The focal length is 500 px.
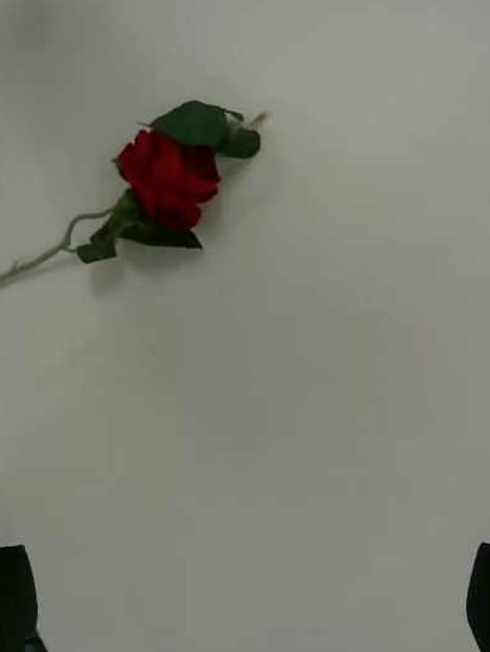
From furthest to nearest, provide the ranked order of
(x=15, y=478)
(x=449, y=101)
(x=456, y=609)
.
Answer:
(x=15, y=478)
(x=449, y=101)
(x=456, y=609)

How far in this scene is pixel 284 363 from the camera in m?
0.378

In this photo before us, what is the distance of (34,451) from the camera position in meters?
0.423

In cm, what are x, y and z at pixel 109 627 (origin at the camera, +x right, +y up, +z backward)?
(-10.6, -23.7, -38.7)

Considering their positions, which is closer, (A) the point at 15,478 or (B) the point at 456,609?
(B) the point at 456,609

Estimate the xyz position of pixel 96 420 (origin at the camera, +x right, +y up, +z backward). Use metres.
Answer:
(-0.124, -0.079, -0.412)

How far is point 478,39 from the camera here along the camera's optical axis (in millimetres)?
372

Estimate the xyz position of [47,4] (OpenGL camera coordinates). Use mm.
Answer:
(-199, 325, -484)

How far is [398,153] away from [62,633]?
46.4 centimetres

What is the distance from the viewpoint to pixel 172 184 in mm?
361

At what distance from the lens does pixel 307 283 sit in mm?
381

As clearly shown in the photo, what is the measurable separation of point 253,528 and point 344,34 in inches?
15.71

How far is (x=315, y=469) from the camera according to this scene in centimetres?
36.3

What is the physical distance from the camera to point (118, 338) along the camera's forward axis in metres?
0.416

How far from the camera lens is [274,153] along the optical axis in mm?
402

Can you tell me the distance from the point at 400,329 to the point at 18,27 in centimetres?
47.9

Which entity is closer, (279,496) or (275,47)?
(279,496)

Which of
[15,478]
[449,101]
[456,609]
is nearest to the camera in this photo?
[456,609]

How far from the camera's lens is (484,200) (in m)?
0.356

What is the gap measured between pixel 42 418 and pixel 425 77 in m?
0.420

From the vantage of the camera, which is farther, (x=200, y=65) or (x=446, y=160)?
(x=200, y=65)

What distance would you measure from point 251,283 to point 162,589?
0.811 feet
